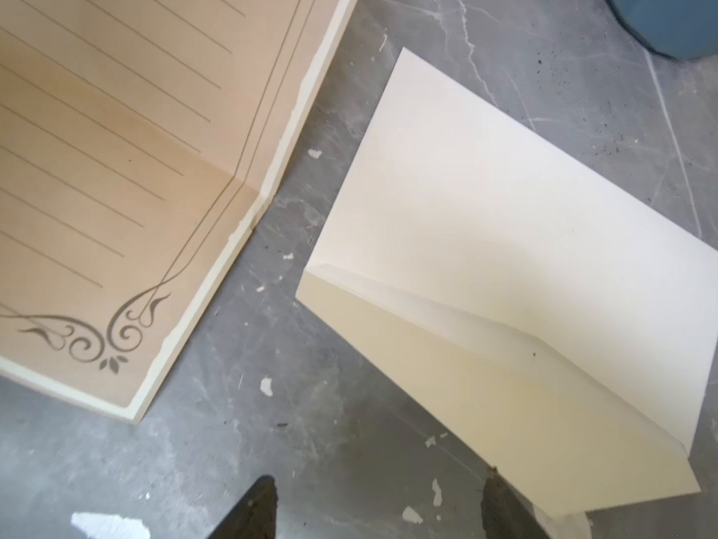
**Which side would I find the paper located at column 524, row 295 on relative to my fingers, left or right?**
Right

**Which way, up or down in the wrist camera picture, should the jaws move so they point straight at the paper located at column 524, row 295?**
Up

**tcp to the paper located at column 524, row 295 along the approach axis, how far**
~90 mm

